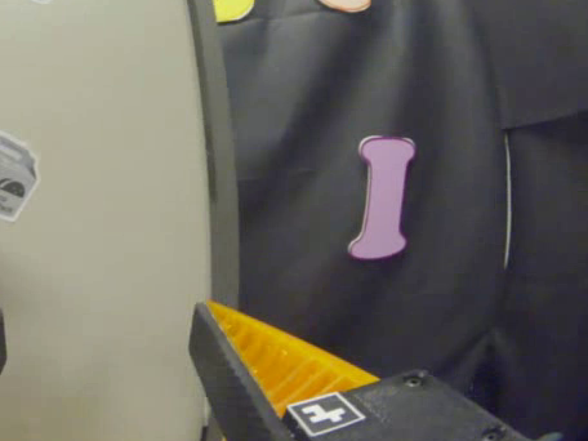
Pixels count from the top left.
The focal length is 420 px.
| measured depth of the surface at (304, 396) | 10.5 cm |
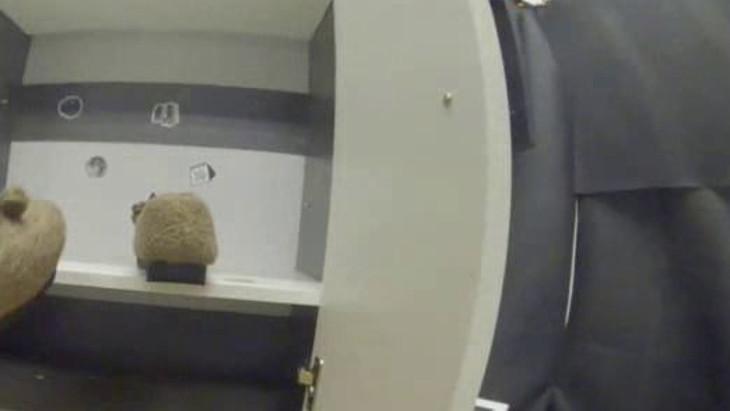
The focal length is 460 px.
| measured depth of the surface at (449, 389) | 16.5 cm |
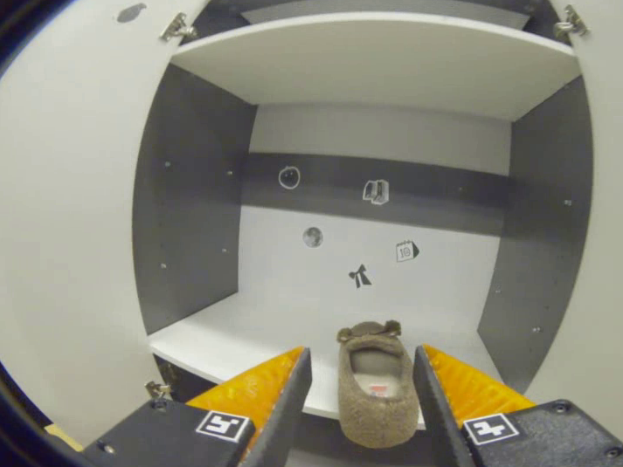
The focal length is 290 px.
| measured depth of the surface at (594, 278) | 12.1 cm |
